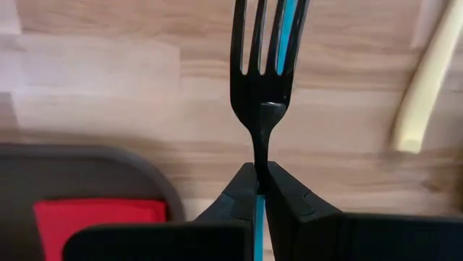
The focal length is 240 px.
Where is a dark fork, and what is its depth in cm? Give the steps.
Location: (259, 90)
Edge pixels: (231, 83), (290, 94)
Size in the image = sqrt((290 - 231)**2 + (94 - 83)**2) = 60 px
True size ~ 2.5 cm
Distance from the camera = focal length * true size / size in the image = 240 * 2.5 / 60 = 10.0 cm
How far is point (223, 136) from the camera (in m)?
0.194
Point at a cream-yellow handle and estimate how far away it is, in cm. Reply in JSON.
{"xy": [415, 109], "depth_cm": 17.3}
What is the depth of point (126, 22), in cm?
17.2
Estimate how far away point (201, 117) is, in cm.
19.0
